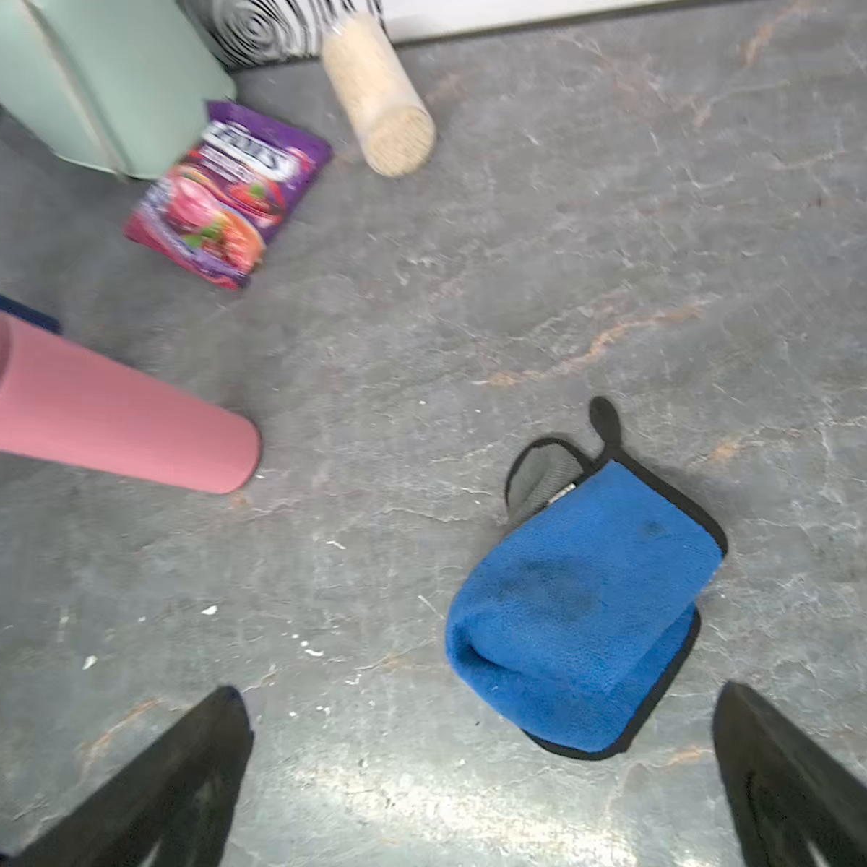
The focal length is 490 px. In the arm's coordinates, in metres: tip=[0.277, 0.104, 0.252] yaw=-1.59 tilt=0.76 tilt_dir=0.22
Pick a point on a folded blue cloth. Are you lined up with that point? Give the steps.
Folded blue cloth: pixel (578, 607)
Where the gripper would land, going straight down: (562, 621)
Gap right in the picture ≈ 0.009 m
Gap up in the picture ≈ 0.007 m
Picture right, in the arm's axes = (cos(yaw), sin(yaw)) = (cos(-1.59), sin(-1.59)) = (-0.019, -1.000)
Picture up, in the arm's axes = (-sin(yaw), cos(yaw)) = (1.000, -0.019)
Move = gap right · picture right + gap up · picture up = 0.009 · (-0.019, -1.000) + 0.007 · (1.000, -0.019) = (0.007, -0.009) m
Target = tip + move = (0.277, 0.104) + (0.007, -0.009) = (0.284, 0.095) m
Length of the move = √(0.007² + (-0.009)²) = 0.011 m
Lined up (within 0.02 m)? 0.011 < 0.02, so yes
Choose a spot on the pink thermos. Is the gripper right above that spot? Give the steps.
Pink thermos: pixel (66, 412)
Where the gripper would land, going straight down: (562, 621)
Gap right in the picture ≈ -0.259 m
Gap up in the picture ≈ 0.103 m
Picture right, in the arm's axes = (cos(yaw), sin(yaw)) = (cos(-1.59), sin(-1.59)) = (-0.019, -1.000)
Picture up, in the arm's axes = (-sin(yaw), cos(yaw)) = (1.000, -0.019)
Move = gap right · picture right + gap up · picture up = -0.259 · (-0.019, -1.000) + 0.103 · (1.000, -0.019) = (0.108, 0.257) m
Target = tip + move = (0.277, 0.104) + (0.108, 0.257) = (0.385, 0.361) m
Length of the move = √(0.108² + 0.257²) = 0.279 m
Lined up (within 0.02 m)? 0.279 ≥ 0.02, so no
